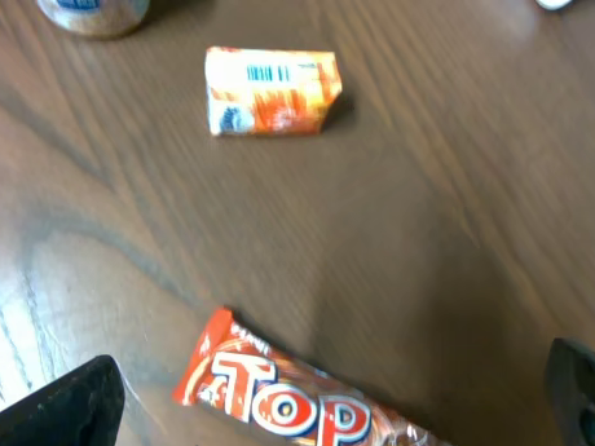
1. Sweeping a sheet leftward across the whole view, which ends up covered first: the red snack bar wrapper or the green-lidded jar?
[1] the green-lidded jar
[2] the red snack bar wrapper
[2]
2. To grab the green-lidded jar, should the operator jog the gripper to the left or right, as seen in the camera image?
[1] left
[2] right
[1]
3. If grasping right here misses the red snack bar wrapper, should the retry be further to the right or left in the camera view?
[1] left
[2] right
[1]
